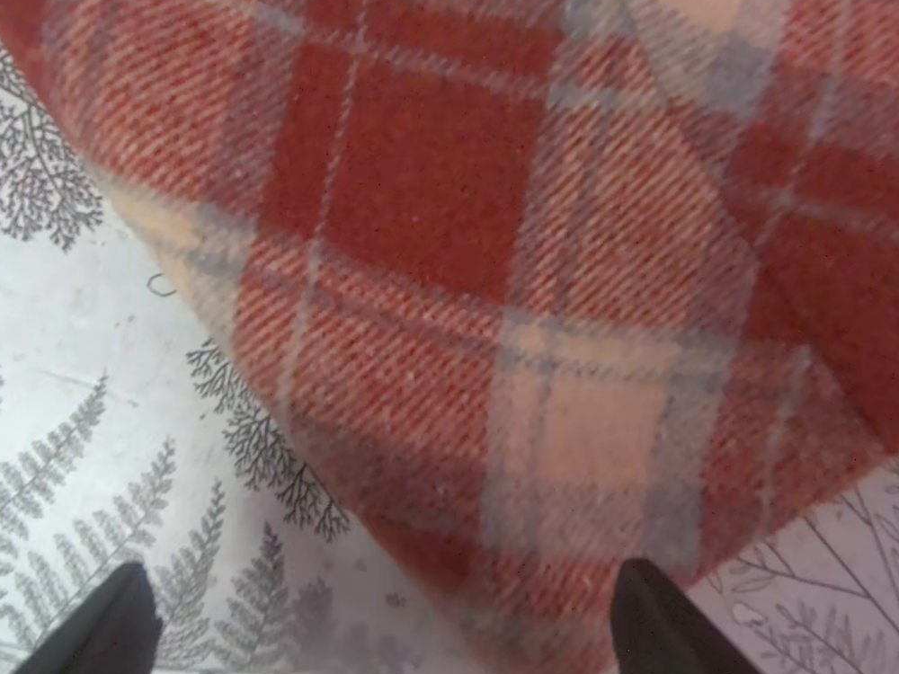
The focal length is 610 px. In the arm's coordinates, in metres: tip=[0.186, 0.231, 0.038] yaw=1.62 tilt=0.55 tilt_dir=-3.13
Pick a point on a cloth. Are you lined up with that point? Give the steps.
Cloth: at (560, 150)
Spot straight below the gripper: (376, 559)
Offset right in the picture ≈ 0.032 m
Offset up in the picture ≈ 0.068 m
Picture right, in the arm's axes = (cos(yaw), sin(yaw)) = (cos(1.62), sin(1.62)) = (-0.049, 0.999)
Picture up, in the arm's axes = (-sin(yaw), cos(yaw)) = (-0.999, -0.049)
Move = offset right * picture right + offset up * picture up = 0.032 * (-0.049, 0.999) + 0.068 * (-0.999, -0.049) = (-0.070, 0.029) m
Target = tip + move = (0.186, 0.231) + (-0.070, 0.029) = (0.116, 0.260) m
Distance to move = sqrt((-0.070)^2 + 0.029^2) = 0.076 m
Lined up (within 0.02 m)? 0.076 >= 0.02, so no
